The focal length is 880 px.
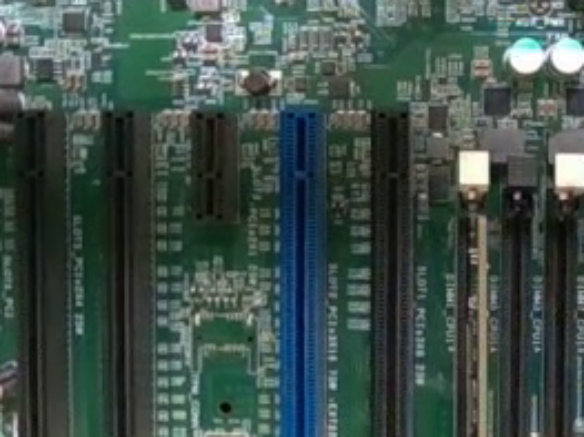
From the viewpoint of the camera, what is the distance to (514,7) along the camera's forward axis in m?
0.20

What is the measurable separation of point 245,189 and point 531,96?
70 mm

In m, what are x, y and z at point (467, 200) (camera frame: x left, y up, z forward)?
(-0.039, 0.004, 0.193)

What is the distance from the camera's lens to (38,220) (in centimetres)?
21.5

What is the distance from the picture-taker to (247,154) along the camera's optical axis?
20.9 centimetres

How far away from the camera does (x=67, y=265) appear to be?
0.22 m

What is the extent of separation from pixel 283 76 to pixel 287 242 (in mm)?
39

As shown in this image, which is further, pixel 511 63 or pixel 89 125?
pixel 89 125

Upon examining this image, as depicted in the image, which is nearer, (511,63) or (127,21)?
(511,63)

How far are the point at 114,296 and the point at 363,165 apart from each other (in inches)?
2.61

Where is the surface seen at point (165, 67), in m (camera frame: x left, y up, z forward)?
(0.029, 0.035, 0.212)

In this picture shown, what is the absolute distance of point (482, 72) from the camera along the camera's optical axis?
0.654 feet

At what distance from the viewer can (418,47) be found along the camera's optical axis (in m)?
0.20

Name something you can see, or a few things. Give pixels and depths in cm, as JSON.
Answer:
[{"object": "ram", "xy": [478, 353], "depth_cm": 18.6}]

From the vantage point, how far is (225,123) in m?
0.21

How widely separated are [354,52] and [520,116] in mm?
42

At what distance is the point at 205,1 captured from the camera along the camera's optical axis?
0.689 ft
